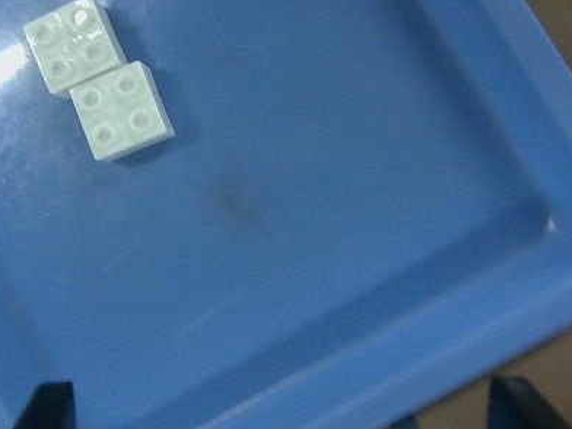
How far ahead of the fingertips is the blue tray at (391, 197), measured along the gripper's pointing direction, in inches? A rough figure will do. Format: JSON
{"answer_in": 5}
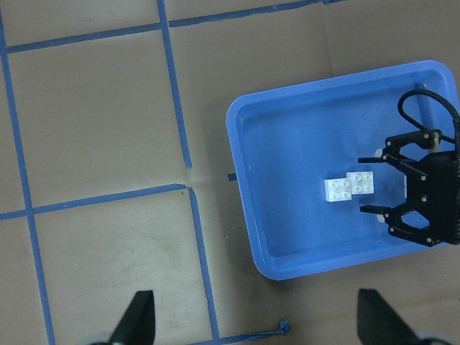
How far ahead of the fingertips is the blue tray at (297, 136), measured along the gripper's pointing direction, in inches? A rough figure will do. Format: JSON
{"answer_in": 14}
